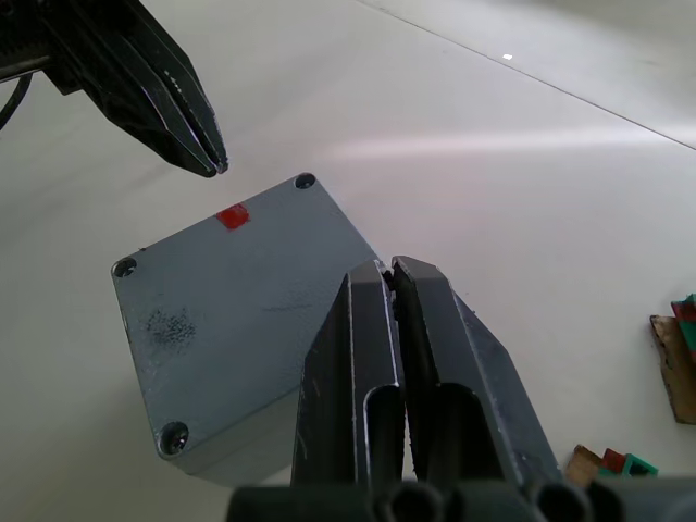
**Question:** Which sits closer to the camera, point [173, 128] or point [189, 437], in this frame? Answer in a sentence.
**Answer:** For point [173, 128] versus point [189, 437], closer to the camera is point [189, 437].

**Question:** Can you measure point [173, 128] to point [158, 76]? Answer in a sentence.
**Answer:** A string stretched from point [173, 128] to point [158, 76] would measure 0.02 meters.

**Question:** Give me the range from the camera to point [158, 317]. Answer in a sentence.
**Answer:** Along the camera's viewing axis, point [158, 317] is 0.12 meters out.

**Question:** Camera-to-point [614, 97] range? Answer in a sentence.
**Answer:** Along the camera's viewing axis, point [614, 97] is 0.24 meters out.

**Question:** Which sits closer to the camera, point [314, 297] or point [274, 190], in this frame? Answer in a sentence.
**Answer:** In the comparison between point [314, 297] and point [274, 190], the closer to the camera is point [314, 297].

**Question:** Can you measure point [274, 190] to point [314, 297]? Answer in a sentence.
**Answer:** The 3D distance between point [274, 190] and point [314, 297] comes to 0.05 meters.

